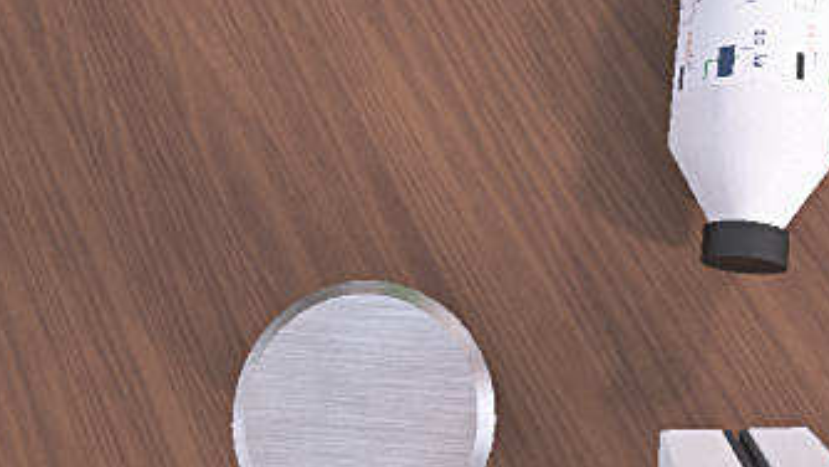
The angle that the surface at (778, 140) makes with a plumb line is 59 deg.
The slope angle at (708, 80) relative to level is 48 deg.
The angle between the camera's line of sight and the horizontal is 77 deg.
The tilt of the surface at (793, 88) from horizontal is 9 deg.
